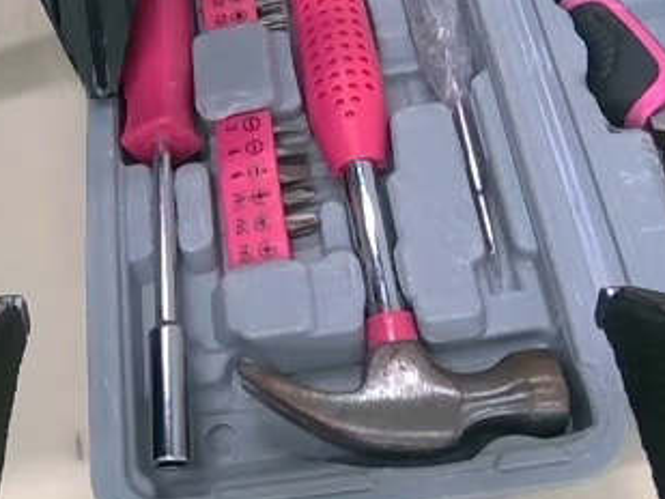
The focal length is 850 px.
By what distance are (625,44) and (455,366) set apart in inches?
3.78

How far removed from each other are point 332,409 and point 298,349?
2.0 cm

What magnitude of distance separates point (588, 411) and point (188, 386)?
0.310 ft

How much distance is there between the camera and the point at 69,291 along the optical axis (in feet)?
0.775

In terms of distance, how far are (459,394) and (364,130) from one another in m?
0.074

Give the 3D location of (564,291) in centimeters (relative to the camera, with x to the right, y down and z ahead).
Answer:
(5.3, 1.0, 20.3)

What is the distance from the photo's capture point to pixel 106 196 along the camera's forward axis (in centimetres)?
22.1

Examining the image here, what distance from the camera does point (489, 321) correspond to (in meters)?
0.210

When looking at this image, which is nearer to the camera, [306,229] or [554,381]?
[554,381]

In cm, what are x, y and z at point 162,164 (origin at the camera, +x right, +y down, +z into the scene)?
(-4.7, -2.3, 22.8)

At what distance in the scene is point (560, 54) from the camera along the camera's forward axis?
0.755 feet

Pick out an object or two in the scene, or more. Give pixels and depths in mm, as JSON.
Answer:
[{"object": "hammer", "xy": [341, 87], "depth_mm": 233}, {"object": "bit strip", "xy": [248, 183], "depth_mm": 224}, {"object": "pink driver", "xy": [153, 151], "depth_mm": 230}]

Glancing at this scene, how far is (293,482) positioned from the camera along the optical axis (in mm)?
189

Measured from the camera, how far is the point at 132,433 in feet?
0.644

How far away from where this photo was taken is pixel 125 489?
0.188 meters

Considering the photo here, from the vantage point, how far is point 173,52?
0.789ft

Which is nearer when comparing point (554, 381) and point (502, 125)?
point (554, 381)
